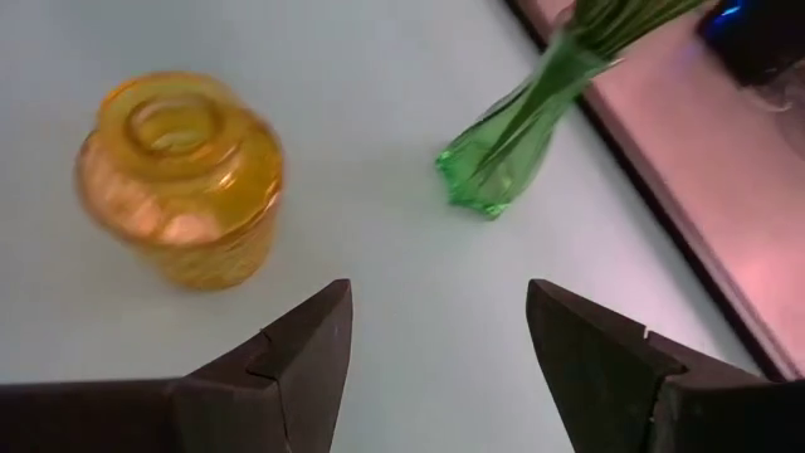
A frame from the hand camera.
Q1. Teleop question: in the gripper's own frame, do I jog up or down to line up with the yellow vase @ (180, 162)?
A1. up

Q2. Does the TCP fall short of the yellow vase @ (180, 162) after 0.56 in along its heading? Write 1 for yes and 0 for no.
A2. 1

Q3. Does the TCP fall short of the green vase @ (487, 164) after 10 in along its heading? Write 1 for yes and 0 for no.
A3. 0

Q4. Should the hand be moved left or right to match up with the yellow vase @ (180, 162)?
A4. left

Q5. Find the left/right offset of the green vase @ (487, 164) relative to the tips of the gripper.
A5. right: 35 mm

